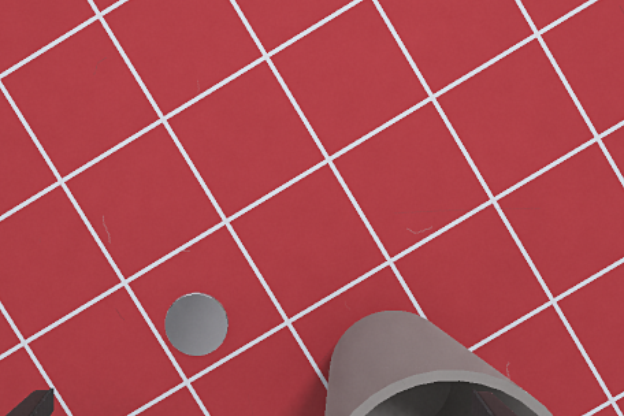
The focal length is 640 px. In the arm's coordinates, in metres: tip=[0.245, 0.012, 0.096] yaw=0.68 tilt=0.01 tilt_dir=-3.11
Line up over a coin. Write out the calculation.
Coin: pixel (196, 323)
Spot straight below the gripper: (266, 269)
Offset right in the image: about -0.028 m
Offset up in the image: about -0.021 m
Image right, in the arm's axes = (cos(yaw), sin(yaw)) = (cos(0.68), sin(0.68)) = (0.778, 0.629)
Image up, in the arm's axes = (-sin(yaw), cos(yaw)) = (-0.629, 0.778)
Move = offset right * image right + offset up * image up = -0.028 * (0.778, 0.629) + (-0.021) * (-0.629, 0.778) = (-0.009, -0.034) m
New position = tip + move = (0.245, 0.012) + (-0.009, -0.034) = (0.236, -0.022) m
Distance to move = sqrt((-0.009)^2 + (-0.034)^2) = 0.035 m
Already lined up (within 0.02 m)? 0.035 >= 0.02, so no
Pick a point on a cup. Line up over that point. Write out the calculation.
Cup: pixel (420, 411)
Spot straight below the gripper: (266, 269)
Offset right in the image: about 0.062 m
Offset up in the image: about -0.055 m
Image right, in the arm's axes = (cos(yaw), sin(yaw)) = (cos(0.68), sin(0.68)) = (0.778, 0.629)
Image up, in the arm's axes = (-sin(yaw), cos(yaw)) = (-0.629, 0.778)
Move = offset right * image right + offset up * image up = 0.062 * (0.778, 0.629) + (-0.055) * (-0.629, 0.778) = (0.083, -0.004) m
New position = tip + move = (0.245, 0.012) + (0.083, -0.004) = (0.328, 0.008) m
Distance to move = sqrt(0.083^2 + (-0.004)^2) = 0.083 m
Already lined up (within 0.02 m)? 0.083 >= 0.02, so no
